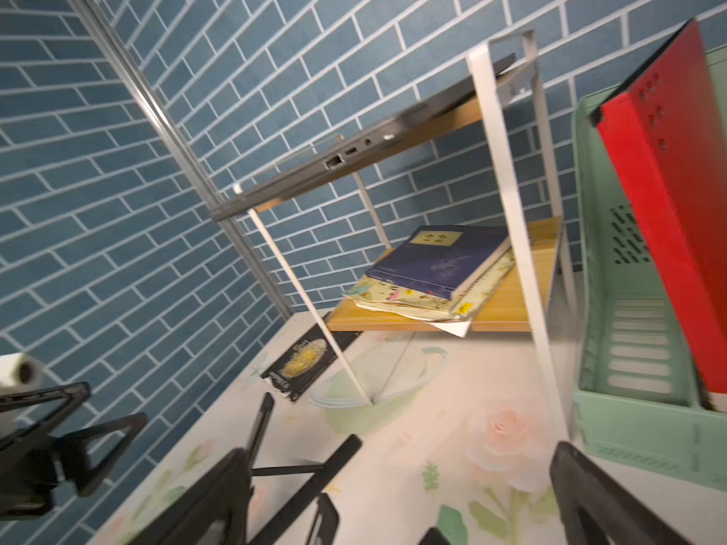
> In the wrist view, how should the gripper be shifted to sit in line with the red folder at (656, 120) (m)? Just the number. Use signs: + is right and up.
0.161, 0.087
> Let me know the depth of the red folder. [m] Just the number.
0.189
> Is the green rack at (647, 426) sitting left or right of the fingertips?
right
